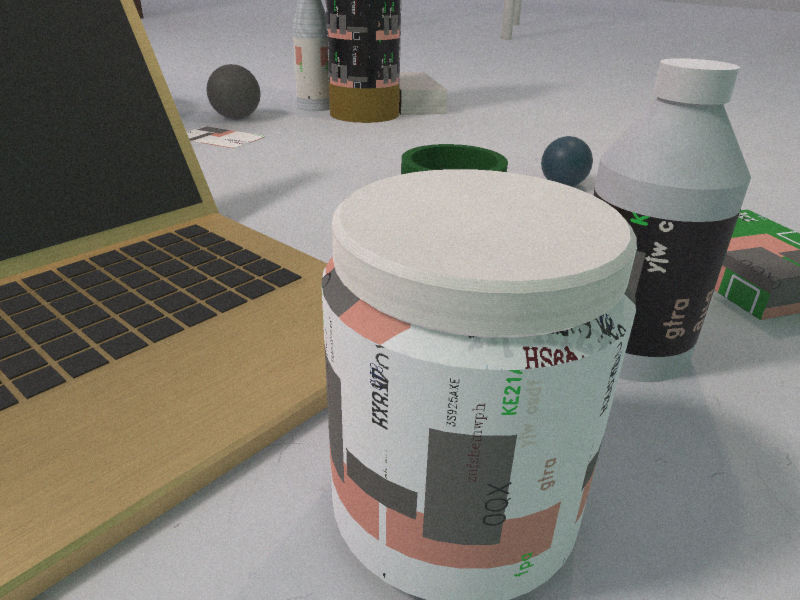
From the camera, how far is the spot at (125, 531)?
Depth: 7.9 inches.
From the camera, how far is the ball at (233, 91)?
Depth: 26.6 inches.
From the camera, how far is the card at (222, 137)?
Depth: 25.3 inches.
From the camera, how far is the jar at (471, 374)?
Depth: 5.3 inches.
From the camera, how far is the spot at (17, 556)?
Depth: 7.2 inches.
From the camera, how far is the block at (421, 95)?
Depth: 29.4 inches.
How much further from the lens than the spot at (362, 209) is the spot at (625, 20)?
Approximately 74.4 inches.
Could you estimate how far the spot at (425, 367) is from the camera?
Looks like 5.4 inches.
